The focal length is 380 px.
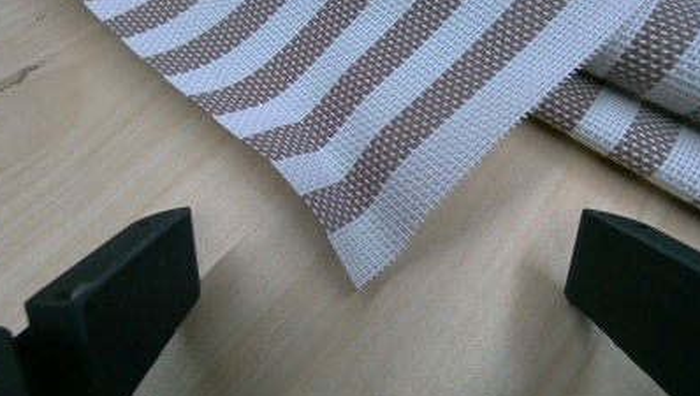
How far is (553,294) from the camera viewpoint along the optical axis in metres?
0.098

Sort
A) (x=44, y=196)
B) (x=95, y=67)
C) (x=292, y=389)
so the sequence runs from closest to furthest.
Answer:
(x=292, y=389) → (x=44, y=196) → (x=95, y=67)

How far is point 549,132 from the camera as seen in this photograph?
0.395 feet

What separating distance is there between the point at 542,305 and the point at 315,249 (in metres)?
0.060

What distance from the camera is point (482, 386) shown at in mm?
89

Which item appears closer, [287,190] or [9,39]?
[287,190]

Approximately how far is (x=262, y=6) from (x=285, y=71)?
2.7 cm

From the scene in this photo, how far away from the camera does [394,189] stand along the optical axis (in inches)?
3.93

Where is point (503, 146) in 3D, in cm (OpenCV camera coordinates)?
(4.8, -1.6, 11.8)

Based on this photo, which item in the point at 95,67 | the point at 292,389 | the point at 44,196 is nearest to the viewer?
the point at 292,389

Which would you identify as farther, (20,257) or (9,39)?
(9,39)

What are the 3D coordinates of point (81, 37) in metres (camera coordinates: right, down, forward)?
(-0.099, -0.059, 0.139)

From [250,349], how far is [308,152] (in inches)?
2.15

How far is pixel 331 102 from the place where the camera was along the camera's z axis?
0.377 feet

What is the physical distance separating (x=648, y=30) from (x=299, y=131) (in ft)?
0.317

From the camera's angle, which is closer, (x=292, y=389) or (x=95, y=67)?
(x=292, y=389)

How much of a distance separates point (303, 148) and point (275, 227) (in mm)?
24

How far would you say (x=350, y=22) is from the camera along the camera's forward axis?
0.387 feet

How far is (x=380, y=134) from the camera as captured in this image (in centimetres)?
10.5

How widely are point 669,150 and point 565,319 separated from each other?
0.055 metres

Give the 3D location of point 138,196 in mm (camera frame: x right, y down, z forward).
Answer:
(-62, -1, 110)

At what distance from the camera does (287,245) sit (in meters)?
0.104

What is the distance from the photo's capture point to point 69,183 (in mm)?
112
